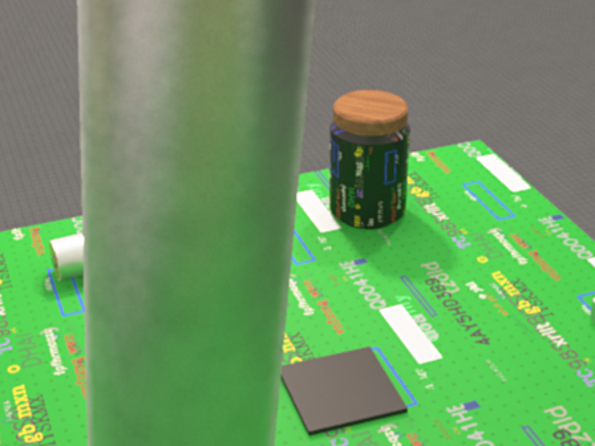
the camera and the surface at (280, 438) more than 30 cm apart? (yes/no)
=> yes
How much distance separates the camera from the tile near (341, 390)?
=> 76.1 cm
distance from the surface at (179, 44) to the surface at (255, 195)?
=> 5.5 cm
Is the surface at (255, 195) set back farther from the camera than the jar near (368, 159)? (yes/no)
=> no
Compute the norm of the vector from the jar near (368, 159) to the tile near (341, 390).
=> 22.5 cm
